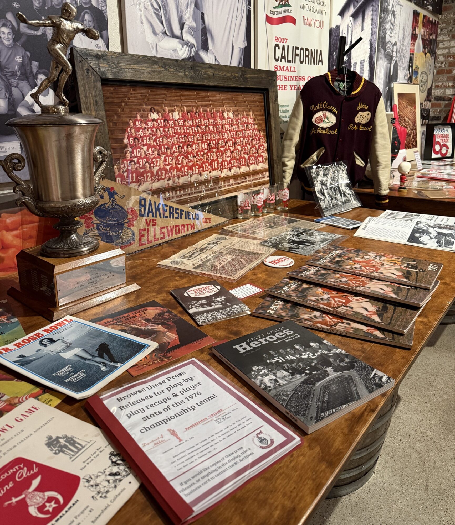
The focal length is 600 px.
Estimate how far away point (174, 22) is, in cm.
235.9
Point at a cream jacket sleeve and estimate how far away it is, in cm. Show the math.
Pixel: (381, 151)
Edges: (381, 97), (381, 194)
Apparent size = 194 − 97 = 97 px
Physical size ≈ 51.5 cm
Depth = focal length × physical size / apparent size = 600 × 51.5 / 97 = 318.6 cm
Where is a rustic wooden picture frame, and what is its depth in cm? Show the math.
Pixel: (174, 77)
Edges: (73, 72), (277, 107)
Apparent size = √((277 − 73)² + (107 − 72)²) = 207 px
Physical size ≈ 74.6 cm
Depth = focal length × physical size / apparent size = 600 × 74.6 / 207 = 216.2 cm
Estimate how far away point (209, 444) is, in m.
1.356
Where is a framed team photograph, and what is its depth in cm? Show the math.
Pixel: (181, 124)
Edges: (75, 89), (280, 157)
Apparent size = √((280 − 75)² + (157 − 89)²) = 216 px
Physical size ≈ 83.2 cm
Depth = focal length × physical size / apparent size = 600 × 83.2 / 216 = 231.1 cm
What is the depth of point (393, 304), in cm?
181.5
